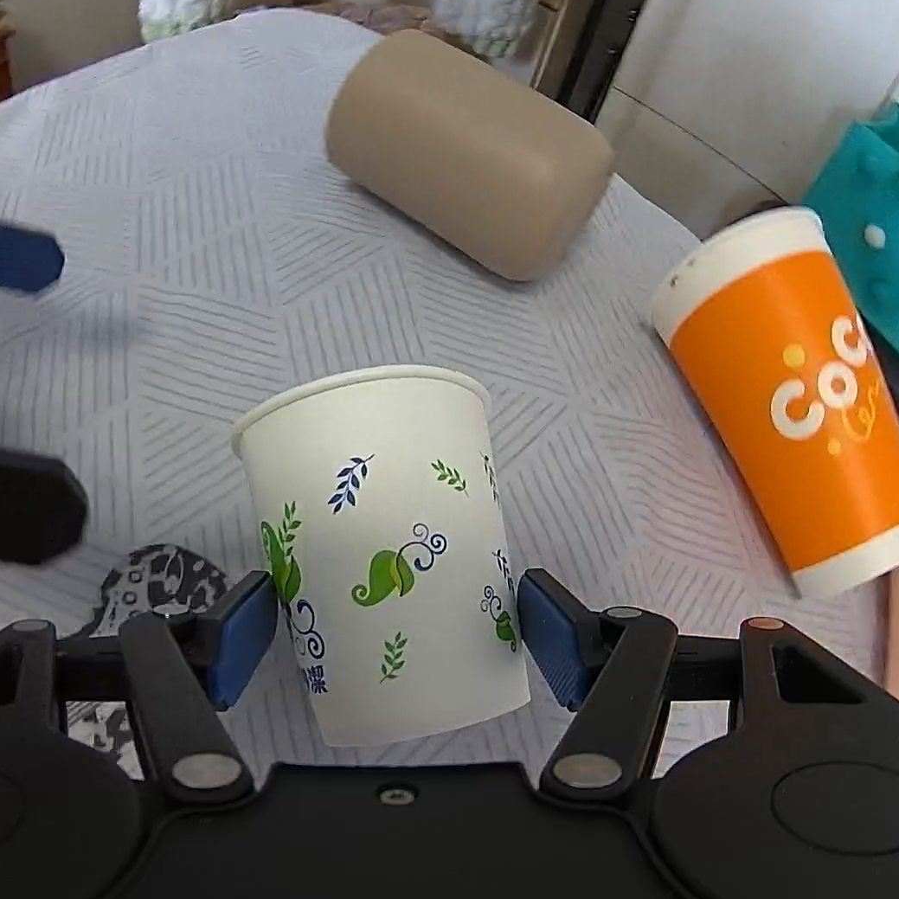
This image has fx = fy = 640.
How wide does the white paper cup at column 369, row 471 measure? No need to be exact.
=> 2 inches
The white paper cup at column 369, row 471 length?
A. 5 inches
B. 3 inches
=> B.
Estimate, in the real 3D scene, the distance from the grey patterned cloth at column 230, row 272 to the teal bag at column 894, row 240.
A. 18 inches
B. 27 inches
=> B.
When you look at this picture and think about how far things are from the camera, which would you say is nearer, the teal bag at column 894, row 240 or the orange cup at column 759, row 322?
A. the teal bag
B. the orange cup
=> B.
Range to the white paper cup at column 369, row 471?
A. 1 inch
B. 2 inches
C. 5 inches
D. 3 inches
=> C.
